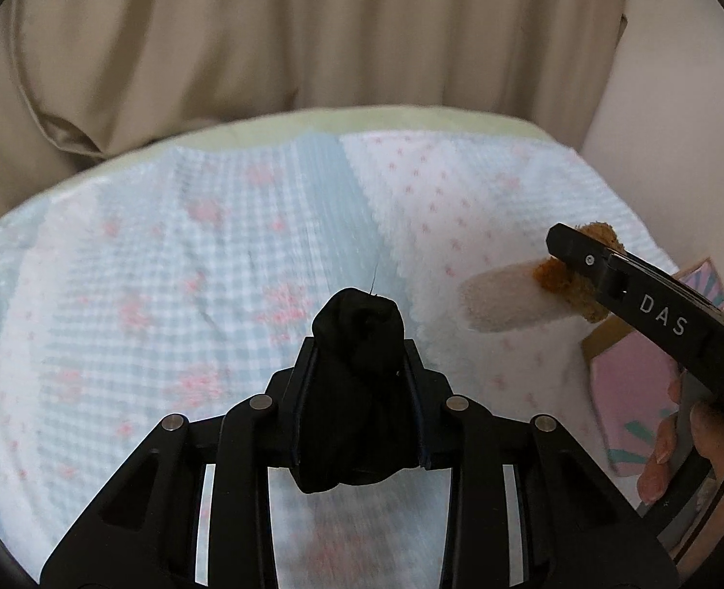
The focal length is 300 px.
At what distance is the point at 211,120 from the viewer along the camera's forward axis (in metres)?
0.46

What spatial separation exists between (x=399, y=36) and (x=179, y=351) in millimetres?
656

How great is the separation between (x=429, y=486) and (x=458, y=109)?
0.69 metres

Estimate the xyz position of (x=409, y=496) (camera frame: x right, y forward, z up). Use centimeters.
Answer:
(3.5, 18.0, -14.8)

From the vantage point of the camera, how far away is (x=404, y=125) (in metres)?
0.47

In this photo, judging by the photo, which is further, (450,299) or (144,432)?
(450,299)

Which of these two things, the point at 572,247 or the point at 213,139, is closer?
the point at 572,247

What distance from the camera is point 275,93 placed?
0.49 meters

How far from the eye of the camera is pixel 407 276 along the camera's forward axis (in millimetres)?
286

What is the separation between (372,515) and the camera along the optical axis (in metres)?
0.17

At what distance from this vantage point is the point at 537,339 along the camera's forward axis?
25.5cm

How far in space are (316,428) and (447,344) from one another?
0.19 metres

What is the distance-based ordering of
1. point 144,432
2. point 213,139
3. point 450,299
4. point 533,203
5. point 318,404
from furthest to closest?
point 213,139
point 533,203
point 450,299
point 144,432
point 318,404

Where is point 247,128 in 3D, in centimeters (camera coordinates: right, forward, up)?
(-20.3, 44.1, 29.0)

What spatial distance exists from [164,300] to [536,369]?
364 mm

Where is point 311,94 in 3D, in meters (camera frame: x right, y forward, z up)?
(-0.105, 0.513, 0.413)

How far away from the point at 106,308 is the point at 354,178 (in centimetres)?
34.2

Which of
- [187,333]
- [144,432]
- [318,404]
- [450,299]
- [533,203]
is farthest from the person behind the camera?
[533,203]

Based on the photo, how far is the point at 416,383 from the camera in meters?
0.09

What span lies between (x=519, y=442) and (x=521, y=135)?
2.212ft

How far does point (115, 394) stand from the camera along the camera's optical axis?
19.0 centimetres

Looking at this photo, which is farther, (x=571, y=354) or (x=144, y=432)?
(x=571, y=354)

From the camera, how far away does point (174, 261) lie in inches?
10.83
